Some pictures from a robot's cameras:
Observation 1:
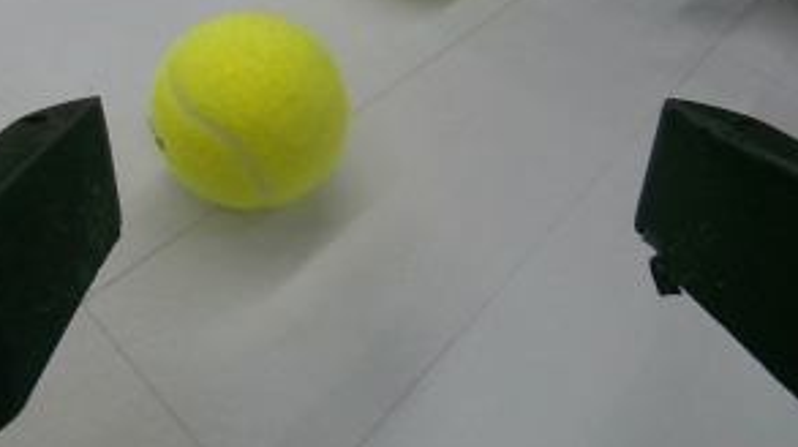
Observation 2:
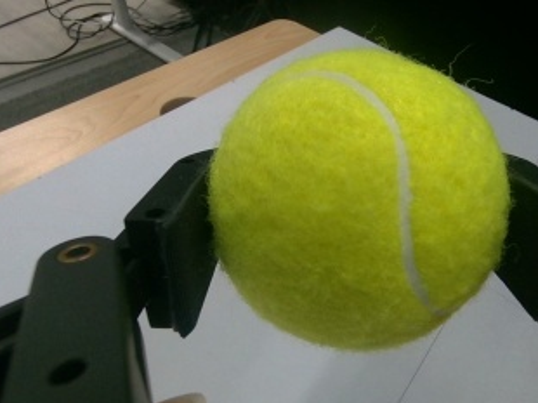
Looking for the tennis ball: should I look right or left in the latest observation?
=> right
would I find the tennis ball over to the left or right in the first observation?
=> left
